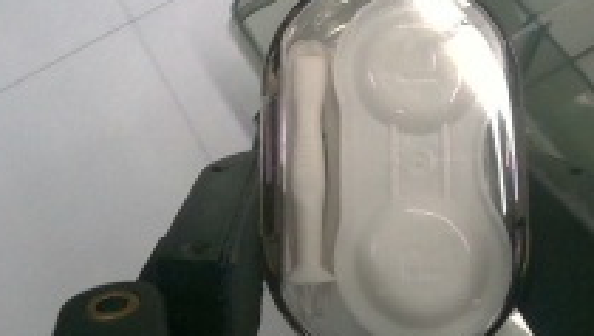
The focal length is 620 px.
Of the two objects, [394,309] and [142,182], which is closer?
[394,309]

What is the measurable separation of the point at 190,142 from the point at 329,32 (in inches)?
4.88

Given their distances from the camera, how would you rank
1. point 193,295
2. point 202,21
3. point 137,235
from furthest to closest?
point 202,21 > point 137,235 > point 193,295

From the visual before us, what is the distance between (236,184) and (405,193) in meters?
0.026

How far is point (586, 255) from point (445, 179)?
0.77 inches

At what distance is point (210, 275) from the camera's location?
0.233 ft

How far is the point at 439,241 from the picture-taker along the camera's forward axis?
0.076 meters

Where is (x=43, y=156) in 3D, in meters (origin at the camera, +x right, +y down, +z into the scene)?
(-0.082, -0.004, 0.204)

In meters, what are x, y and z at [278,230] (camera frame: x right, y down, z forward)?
(-0.002, 0.008, 0.084)

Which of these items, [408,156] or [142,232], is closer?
[408,156]

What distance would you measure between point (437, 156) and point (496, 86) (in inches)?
0.51

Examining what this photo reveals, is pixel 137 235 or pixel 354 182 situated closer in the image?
pixel 354 182

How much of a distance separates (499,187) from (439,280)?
14 millimetres

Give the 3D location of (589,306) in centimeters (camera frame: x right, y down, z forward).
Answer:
(3.6, 1.7, 7.3)

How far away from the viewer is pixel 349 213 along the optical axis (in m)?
0.078

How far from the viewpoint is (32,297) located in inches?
7.39

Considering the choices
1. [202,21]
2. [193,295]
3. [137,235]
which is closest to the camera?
[193,295]

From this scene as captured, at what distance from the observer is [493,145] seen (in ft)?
0.256

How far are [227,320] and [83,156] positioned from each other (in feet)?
0.475

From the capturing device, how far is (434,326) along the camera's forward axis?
76 millimetres

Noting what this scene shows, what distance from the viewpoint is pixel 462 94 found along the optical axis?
7.7cm

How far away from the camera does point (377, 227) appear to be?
3.03 inches

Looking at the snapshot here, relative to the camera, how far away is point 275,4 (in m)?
0.167
